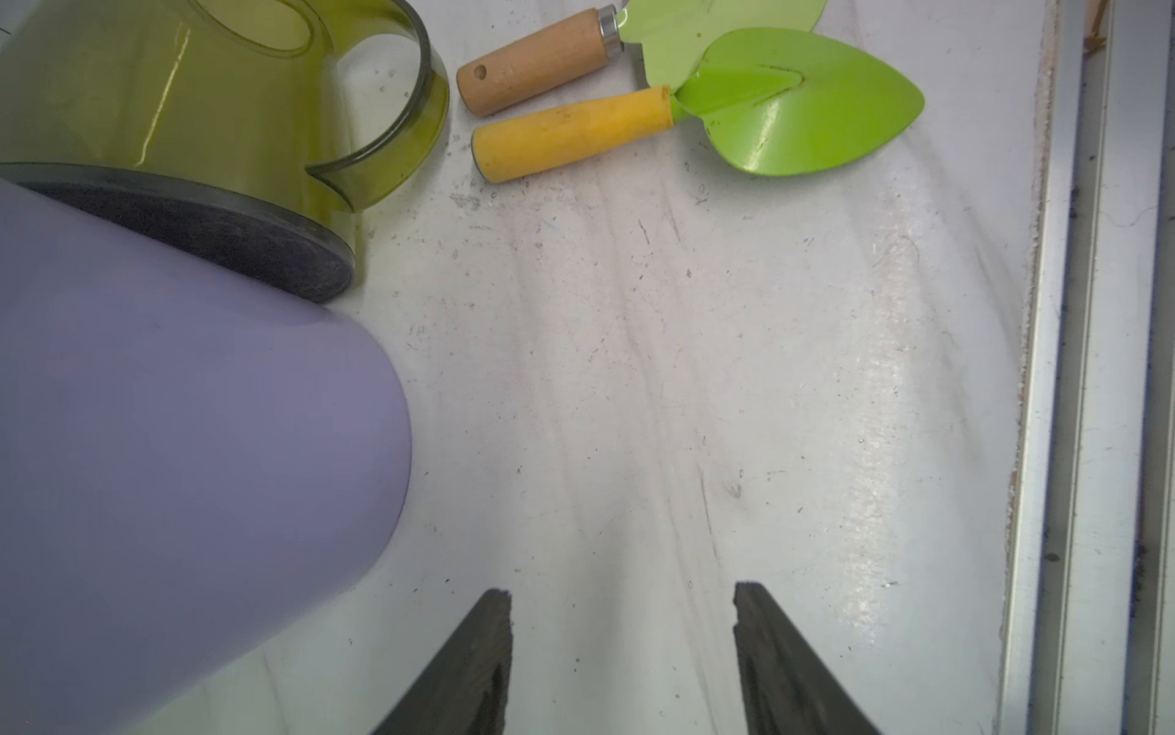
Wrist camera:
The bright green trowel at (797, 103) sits 17.3 cm from the camera.
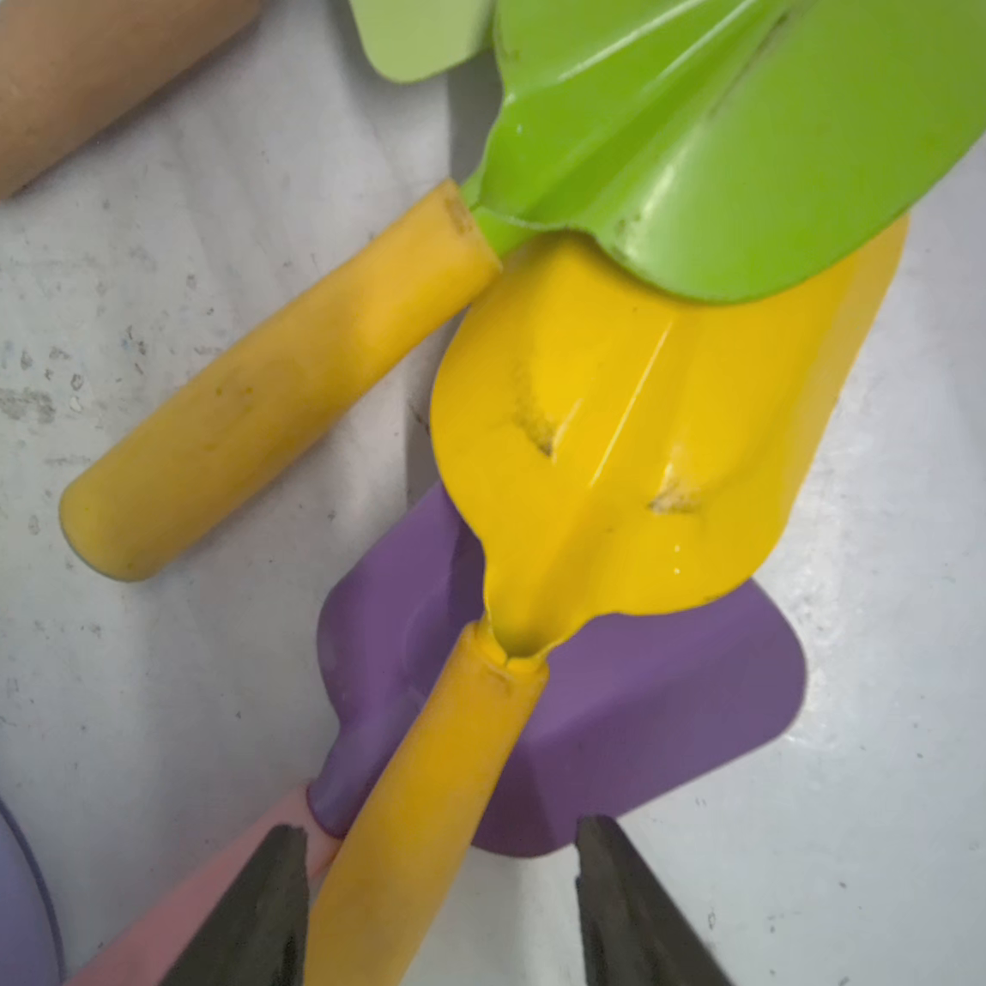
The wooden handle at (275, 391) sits 10.2 cm from the camera.
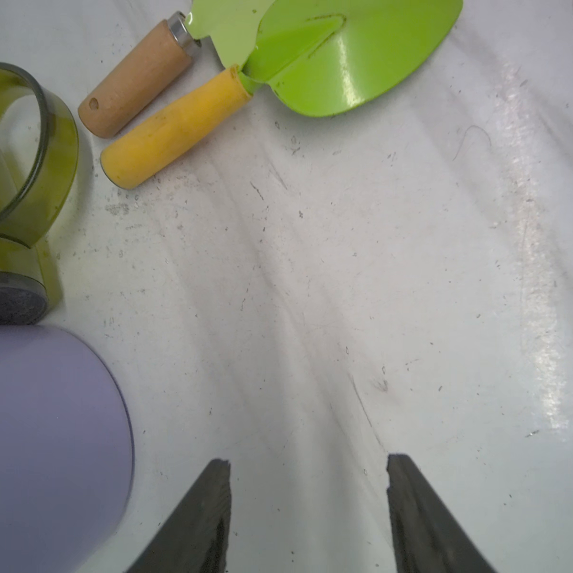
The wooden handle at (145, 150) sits 17.6 cm from the camera.
